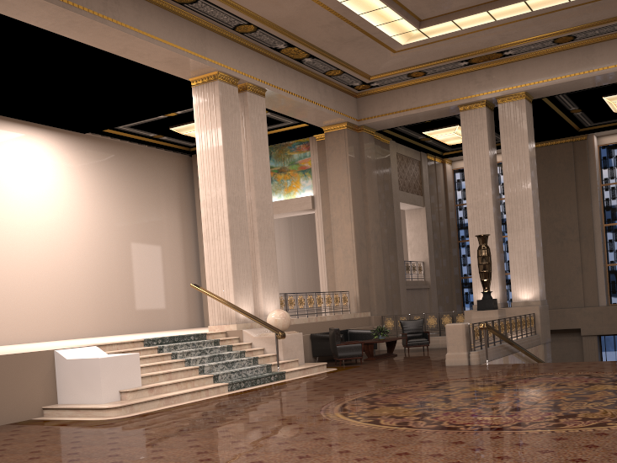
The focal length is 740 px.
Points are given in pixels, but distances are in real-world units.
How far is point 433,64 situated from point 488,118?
203 centimetres

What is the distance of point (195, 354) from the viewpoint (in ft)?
44.4

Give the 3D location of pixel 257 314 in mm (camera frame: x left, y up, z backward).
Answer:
(1137, -1837, -16342)

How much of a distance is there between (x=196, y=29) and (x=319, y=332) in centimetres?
749

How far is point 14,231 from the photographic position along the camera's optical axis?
17.8 metres

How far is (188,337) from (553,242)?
15049mm

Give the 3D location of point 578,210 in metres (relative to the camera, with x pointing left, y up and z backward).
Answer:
(-8.96, 0.70, -24.65)

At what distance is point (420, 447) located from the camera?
6.36 meters

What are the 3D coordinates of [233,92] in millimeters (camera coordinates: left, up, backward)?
(1599, 2954, -16314)

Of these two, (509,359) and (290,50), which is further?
(290,50)

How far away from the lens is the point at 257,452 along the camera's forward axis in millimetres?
6704

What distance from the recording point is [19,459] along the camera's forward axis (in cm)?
730

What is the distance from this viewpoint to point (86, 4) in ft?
41.8

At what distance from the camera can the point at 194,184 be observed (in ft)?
76.9

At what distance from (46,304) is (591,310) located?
1664 cm

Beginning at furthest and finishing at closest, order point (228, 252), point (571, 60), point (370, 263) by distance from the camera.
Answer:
point (370, 263), point (571, 60), point (228, 252)

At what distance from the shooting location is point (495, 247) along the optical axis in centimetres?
1918

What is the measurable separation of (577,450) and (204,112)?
39.1ft

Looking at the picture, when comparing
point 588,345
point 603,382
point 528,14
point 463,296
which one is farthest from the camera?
point 463,296

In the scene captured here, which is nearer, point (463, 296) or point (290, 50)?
point (290, 50)

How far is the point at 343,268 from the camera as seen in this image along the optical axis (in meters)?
20.6

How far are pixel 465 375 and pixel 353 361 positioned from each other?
16.9ft

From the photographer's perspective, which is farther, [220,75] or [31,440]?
[220,75]
